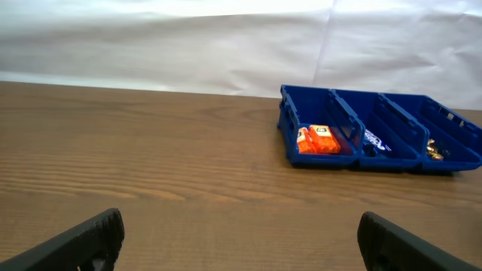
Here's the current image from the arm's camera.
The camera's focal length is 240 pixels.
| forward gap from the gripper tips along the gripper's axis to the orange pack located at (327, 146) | 28 cm |
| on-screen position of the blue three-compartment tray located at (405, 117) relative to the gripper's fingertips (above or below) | above |
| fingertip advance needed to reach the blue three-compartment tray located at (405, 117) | 31 cm |
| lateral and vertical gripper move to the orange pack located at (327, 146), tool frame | 13 cm to the right; 11 cm down |
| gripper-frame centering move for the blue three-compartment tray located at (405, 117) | 26 cm to the right; 8 cm down |
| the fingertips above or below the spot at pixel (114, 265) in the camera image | above |
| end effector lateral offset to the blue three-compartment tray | 26 cm to the right |
